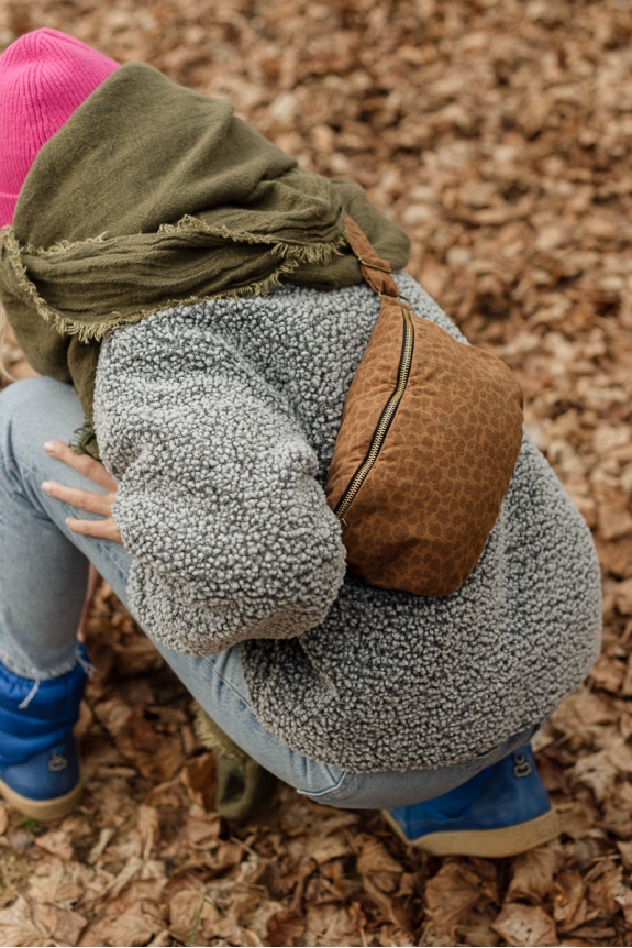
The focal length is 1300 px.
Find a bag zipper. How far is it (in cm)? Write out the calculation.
Pixel: (384, 418)
Edge pixels: (344, 526), (410, 312)
Apparent span = √((410 - 344)² + (526 - 312)²) = 224 px
Actual span ≈ 20.2 cm
Distance = focal length · actual span / apparent span = 1300 · 20.2 / 224 = 117.2 cm
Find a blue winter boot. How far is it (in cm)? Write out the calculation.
Pixel: (484, 813)
Edge pixels: (398, 835), (547, 797)
Apparent span = √((547 - 398)² + (835 - 797)²) = 154 px
Actual span ≈ 18.1 cm
Distance = focal length · actual span / apparent span = 1300 · 18.1 / 154 = 152.8 cm
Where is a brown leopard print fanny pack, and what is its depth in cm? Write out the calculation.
Pixel: (421, 447)
Edge pixels: (348, 219), (424, 595)
Apparent span = √((424 - 348)² + (595 - 219)²) = 384 px
Actual span ≈ 35.1 cm
Distance = focal length · actual span / apparent span = 1300 · 35.1 / 384 = 118.8 cm
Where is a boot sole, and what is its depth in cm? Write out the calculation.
Pixel: (488, 838)
Edge pixels: (400, 838), (558, 834)
Apparent span = √((558 - 400)² + (838 - 834)²) = 158 px
Actual span ≈ 18.7 cm
Distance = focal length · actual span / apparent span = 1300 · 18.7 / 158 = 153.9 cm
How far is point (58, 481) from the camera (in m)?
1.415
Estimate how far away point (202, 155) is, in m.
1.265
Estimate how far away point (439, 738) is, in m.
1.301
